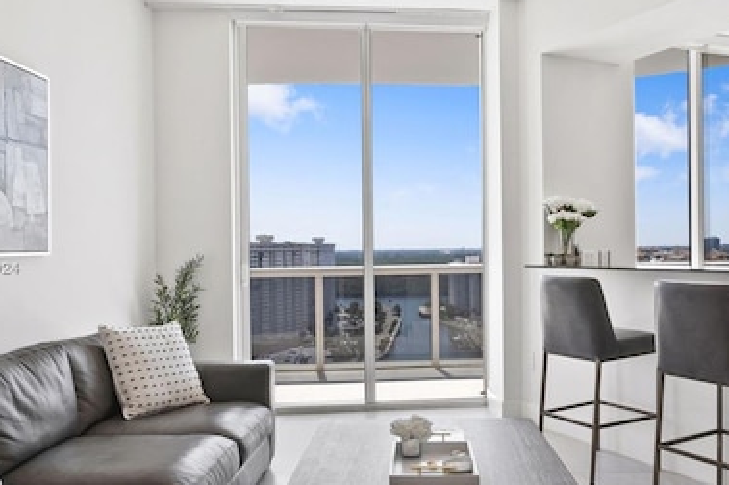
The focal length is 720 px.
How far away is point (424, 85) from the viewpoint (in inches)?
210

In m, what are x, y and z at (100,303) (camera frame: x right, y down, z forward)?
(-1.49, 0.35, 4.13)

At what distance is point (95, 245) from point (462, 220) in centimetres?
257

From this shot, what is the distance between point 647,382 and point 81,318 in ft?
9.96

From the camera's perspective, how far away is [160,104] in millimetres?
5039

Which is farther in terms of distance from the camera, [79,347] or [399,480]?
[79,347]

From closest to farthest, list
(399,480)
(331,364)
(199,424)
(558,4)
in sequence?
(399,480) < (199,424) < (558,4) < (331,364)

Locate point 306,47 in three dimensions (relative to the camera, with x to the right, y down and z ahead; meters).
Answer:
(-0.41, -1.41, 5.29)

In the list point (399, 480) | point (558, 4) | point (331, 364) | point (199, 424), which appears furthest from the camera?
point (331, 364)

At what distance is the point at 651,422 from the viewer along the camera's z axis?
3.78 meters

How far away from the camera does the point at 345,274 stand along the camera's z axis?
5.31m

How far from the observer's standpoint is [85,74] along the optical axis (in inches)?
157

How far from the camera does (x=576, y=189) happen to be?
467 cm

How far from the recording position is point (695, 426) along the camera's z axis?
3.49m

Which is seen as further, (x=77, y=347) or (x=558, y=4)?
(x=558, y=4)

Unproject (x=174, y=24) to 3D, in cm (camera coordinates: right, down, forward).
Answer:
(-130, -149, 506)

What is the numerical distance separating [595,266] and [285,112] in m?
2.42

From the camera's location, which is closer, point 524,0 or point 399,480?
point 399,480

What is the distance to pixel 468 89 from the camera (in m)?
5.36

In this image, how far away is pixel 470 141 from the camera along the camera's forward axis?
5.35m

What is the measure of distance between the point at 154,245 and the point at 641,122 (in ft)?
12.5

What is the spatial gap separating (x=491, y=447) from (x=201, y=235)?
2982 mm

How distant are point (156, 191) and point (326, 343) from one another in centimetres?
162
